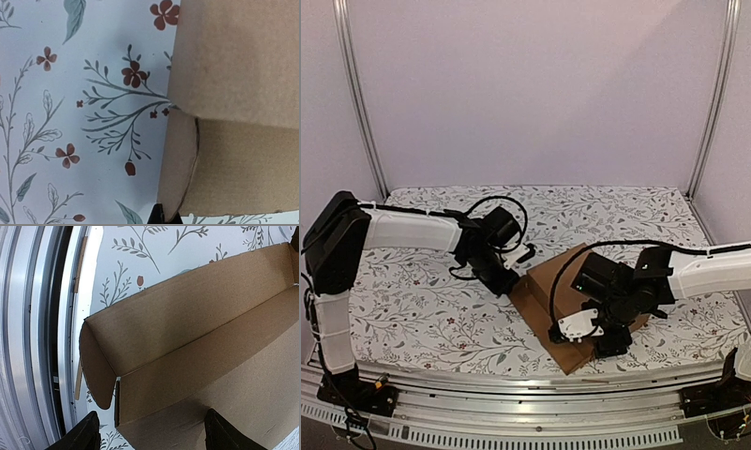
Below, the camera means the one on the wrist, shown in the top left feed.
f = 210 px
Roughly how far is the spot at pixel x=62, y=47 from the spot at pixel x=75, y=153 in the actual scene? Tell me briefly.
Estimated: 5.8 centimeters.
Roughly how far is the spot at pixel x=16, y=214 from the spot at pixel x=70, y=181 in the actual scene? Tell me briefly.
Estimated: 5.8 centimeters.
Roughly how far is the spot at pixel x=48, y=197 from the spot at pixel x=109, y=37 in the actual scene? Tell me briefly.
Estimated: 10.2 centimeters.
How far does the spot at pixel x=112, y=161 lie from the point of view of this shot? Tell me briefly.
11.0 centimeters.
